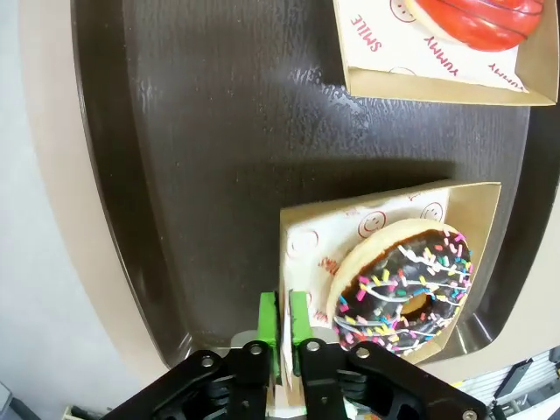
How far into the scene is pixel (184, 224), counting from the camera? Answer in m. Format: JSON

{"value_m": 0.191}

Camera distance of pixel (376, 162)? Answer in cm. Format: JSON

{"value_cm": 17.4}

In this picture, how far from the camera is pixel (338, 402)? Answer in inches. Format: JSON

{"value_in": 2.9}

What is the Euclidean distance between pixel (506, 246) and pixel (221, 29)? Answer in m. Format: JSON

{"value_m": 0.242}

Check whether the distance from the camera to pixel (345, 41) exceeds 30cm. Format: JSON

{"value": false}

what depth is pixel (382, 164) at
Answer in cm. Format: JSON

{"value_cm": 17.5}

